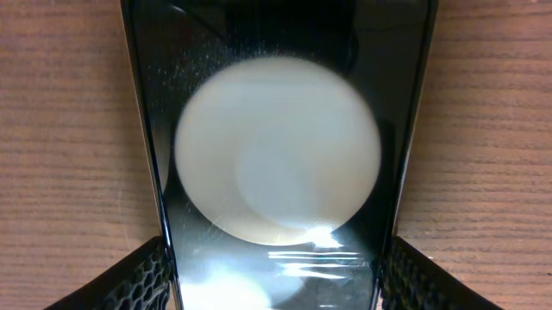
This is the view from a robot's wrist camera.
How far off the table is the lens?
0.077m.
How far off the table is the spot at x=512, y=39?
0.000m.
